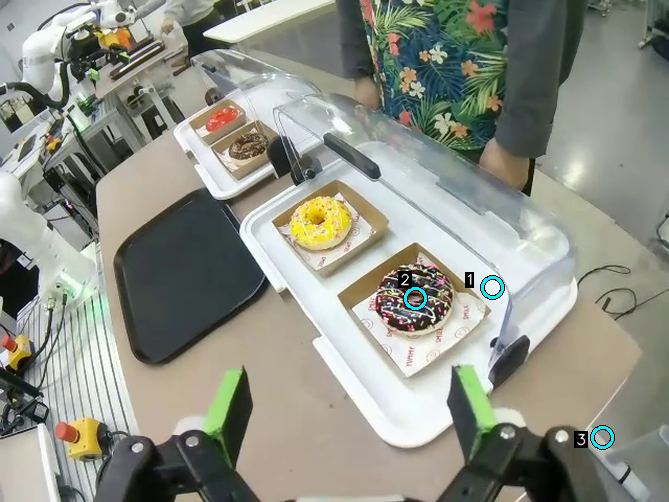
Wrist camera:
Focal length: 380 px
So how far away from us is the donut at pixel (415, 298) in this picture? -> 42.7 cm
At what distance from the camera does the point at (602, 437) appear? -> 88.1 cm
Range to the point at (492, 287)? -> 44.9 cm
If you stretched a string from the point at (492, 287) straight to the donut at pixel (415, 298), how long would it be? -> 11.0 cm
